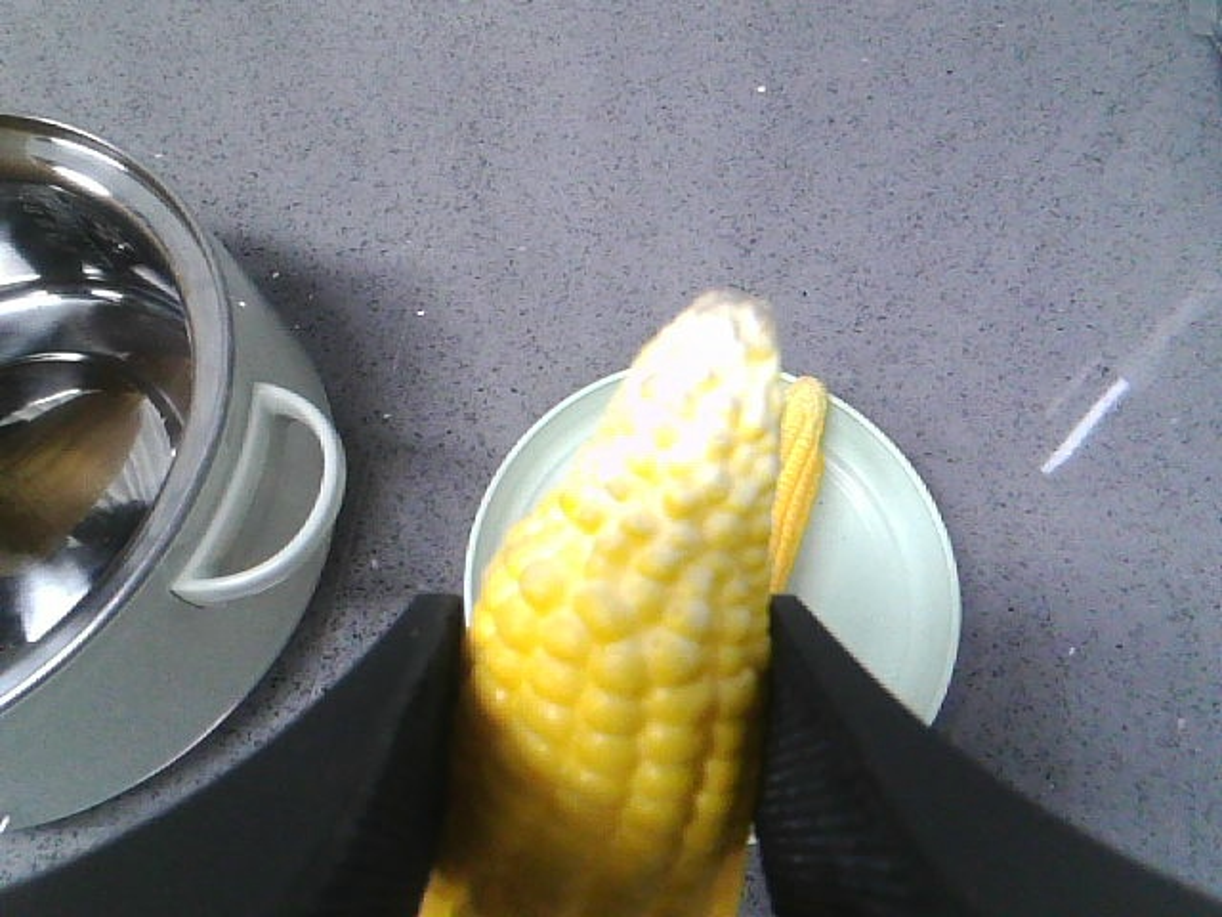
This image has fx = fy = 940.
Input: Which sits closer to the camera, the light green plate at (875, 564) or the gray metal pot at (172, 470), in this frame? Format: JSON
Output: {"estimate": "gray metal pot"}
